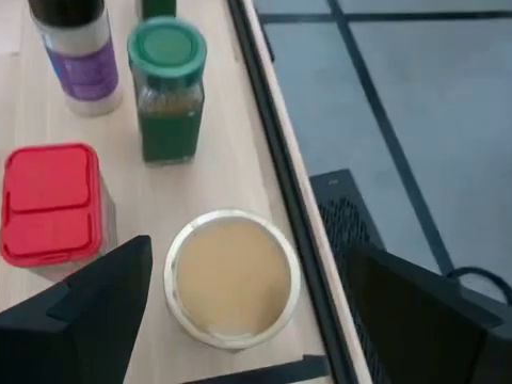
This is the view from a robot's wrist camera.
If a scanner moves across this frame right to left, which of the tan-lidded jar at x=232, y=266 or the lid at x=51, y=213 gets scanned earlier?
the tan-lidded jar
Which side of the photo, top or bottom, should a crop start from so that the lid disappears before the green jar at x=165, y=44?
bottom
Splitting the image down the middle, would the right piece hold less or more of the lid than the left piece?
less
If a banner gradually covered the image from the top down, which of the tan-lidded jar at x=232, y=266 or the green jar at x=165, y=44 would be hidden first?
the green jar
